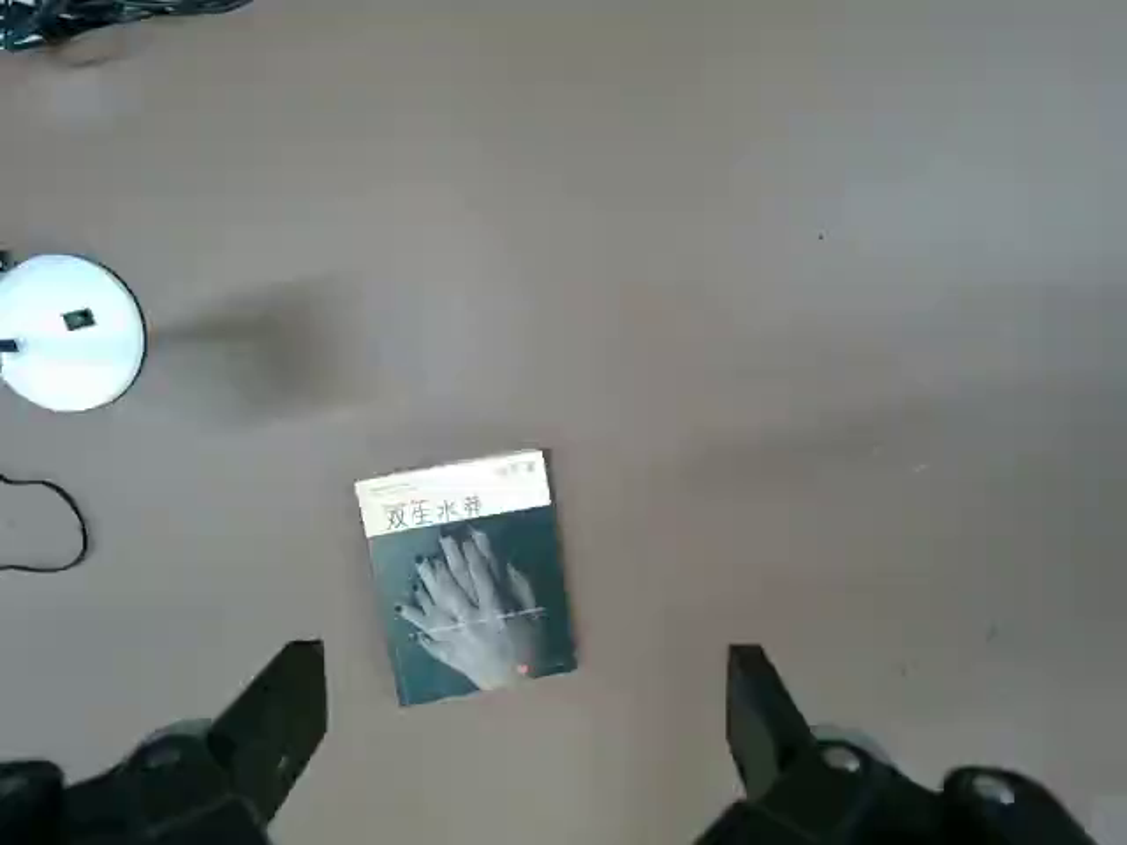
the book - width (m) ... 0.164
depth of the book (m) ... 0.606
